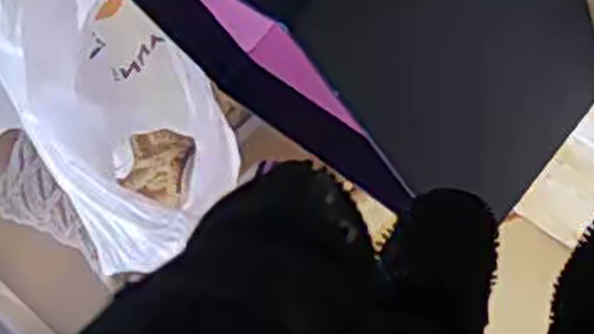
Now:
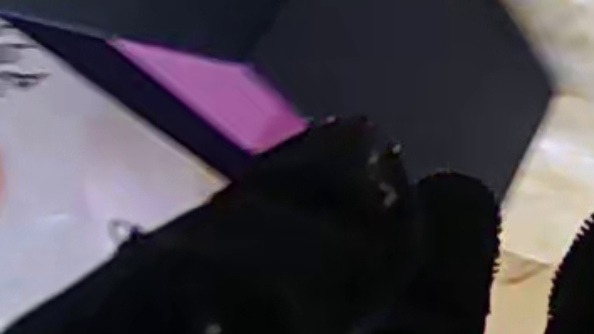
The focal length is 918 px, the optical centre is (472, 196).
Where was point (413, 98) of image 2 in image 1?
[461, 80]
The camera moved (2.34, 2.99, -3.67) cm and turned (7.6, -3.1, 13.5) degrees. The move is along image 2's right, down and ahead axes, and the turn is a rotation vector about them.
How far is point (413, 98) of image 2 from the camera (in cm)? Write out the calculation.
Match in image 1: (461, 80)
Lens distortion: small
Corrected for the turn = (461, 80) rotated by (-7.6, 3.1, -13.5) degrees = (498, 201)
Shift in y = 201 - 98 = 103 px
Pixels from centre = 201 - 196 = 5 px
Depth = (focal length * move down - pixels from centre * move ahead) / shift = (918 * 2.99 - 5 * (-3.67)) / 103 = (2744.82 - (-18.35)) / 103 = 2763.17 / 103 = 26.8 cm
